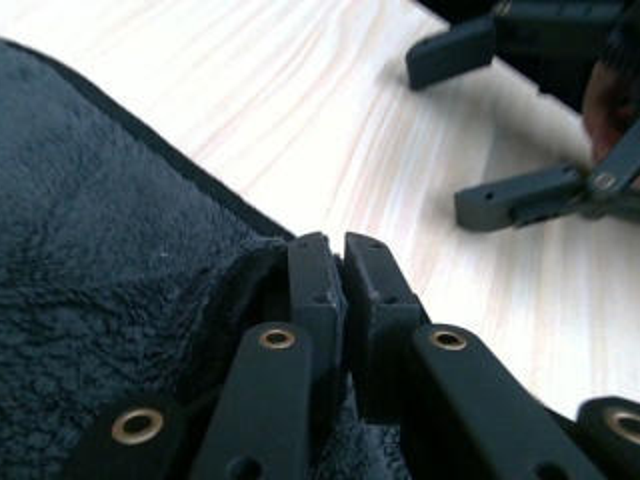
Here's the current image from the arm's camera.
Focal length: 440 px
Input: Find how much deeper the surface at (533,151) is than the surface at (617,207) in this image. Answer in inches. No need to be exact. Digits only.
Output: 3
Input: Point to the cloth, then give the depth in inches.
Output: (23,249), 4 in
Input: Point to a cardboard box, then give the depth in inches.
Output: cardboard box not found
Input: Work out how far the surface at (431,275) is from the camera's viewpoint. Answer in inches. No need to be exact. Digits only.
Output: 6
